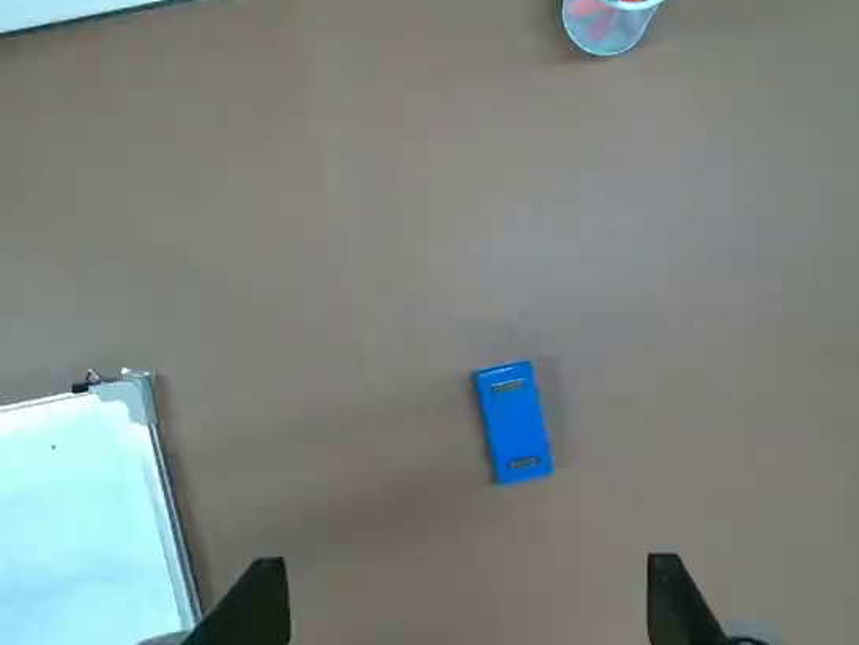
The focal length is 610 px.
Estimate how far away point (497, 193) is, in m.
0.575
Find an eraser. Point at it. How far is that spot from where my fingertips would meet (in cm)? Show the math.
Where the fingertips would meet: pixel (473, 559), depth ≈ 15.6 cm
Eraser: pixel (514, 420), depth ≈ 55.6 cm
Forward = object depth - fingertip depth = 55.6 - 15.6 = 40.0 cm
Right of the fingertips ≈ 1.6 cm
Down from the fingertips ≈ 1.4 cm
Straight-line distance = sqrt(forward^2 + right^2 + down^2) = sqrt(40.0^2 + 1.6^2 + 1.4^2) = 40.1 cm
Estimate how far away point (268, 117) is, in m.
0.565
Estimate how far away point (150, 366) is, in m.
0.574
